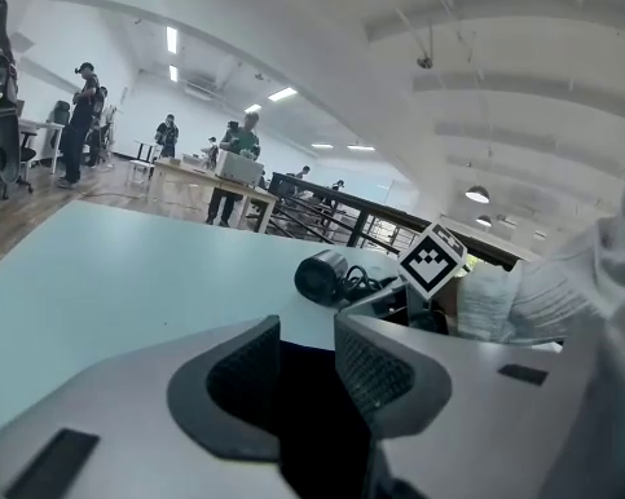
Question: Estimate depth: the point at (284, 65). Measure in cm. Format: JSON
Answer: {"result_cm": 162.9}

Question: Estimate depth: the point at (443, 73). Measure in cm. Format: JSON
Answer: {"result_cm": 210.6}

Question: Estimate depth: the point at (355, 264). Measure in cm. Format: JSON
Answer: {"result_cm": 64.5}

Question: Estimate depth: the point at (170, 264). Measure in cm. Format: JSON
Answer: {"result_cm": 24.9}

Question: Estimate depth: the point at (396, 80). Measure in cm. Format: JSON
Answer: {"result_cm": 258.1}

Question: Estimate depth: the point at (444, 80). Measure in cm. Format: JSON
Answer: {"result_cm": 225.7}

